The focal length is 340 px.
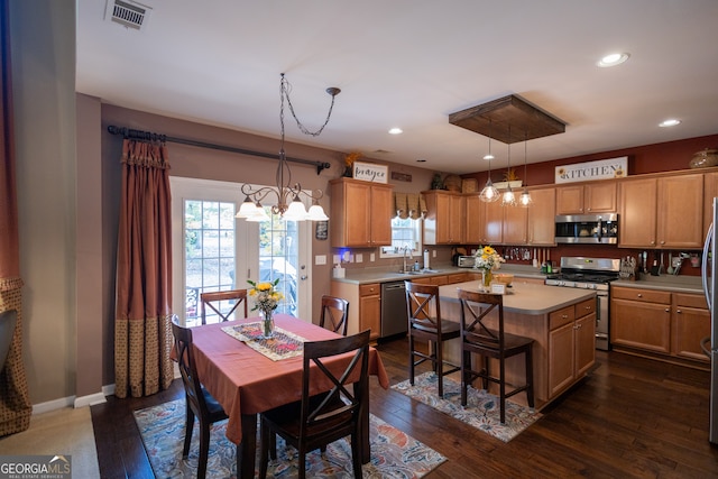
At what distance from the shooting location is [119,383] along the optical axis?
3.15m

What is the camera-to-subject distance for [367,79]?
2.70 metres

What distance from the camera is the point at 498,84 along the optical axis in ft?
9.11

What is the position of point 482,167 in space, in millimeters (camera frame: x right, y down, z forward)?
(2249, -1302, 6258)

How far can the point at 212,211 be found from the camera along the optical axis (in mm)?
3844

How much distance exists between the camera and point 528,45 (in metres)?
2.20

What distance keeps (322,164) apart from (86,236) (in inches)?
107

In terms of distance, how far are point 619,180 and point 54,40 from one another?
19.7 feet

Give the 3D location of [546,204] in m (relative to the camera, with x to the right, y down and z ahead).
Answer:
(2.99, -0.55, 5.48)

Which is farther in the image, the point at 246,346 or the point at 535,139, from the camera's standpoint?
the point at 535,139

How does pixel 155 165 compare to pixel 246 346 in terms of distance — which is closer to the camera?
pixel 246 346

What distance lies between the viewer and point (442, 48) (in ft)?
7.39

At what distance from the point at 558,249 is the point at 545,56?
4.06m

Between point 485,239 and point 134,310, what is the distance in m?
5.44

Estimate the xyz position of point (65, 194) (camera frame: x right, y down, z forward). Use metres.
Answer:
(-1.60, -0.24, 1.88)

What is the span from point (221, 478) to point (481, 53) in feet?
10.5

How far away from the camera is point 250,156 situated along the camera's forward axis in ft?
13.4

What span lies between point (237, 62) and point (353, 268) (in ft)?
11.1

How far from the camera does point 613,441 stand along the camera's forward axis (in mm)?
2521

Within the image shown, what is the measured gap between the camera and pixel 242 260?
403 cm

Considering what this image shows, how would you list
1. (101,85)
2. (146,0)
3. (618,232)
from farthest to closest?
(618,232) > (101,85) > (146,0)

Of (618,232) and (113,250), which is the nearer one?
(113,250)

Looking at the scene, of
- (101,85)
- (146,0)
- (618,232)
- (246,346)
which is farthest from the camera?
(618,232)
